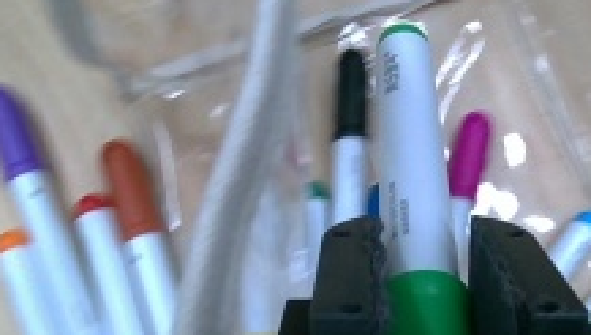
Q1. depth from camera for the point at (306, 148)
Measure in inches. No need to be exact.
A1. 11

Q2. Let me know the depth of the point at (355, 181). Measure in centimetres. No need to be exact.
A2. 26

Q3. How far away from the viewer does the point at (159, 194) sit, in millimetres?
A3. 277

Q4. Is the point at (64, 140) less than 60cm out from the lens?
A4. yep

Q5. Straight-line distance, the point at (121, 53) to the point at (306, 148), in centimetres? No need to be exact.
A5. 10

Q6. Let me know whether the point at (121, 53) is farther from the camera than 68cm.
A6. nope

